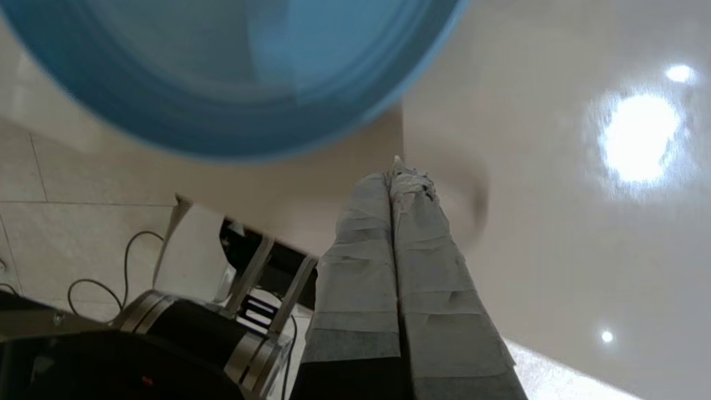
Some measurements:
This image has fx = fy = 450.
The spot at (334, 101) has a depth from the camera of 17.8 centimeters.
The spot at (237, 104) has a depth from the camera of 18.6 centimeters.
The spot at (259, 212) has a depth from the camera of 20.3 centimeters.
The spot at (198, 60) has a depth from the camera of 18.4 centimeters.
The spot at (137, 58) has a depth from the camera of 18.8 centimeters.
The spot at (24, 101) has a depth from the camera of 20.2 centimeters.
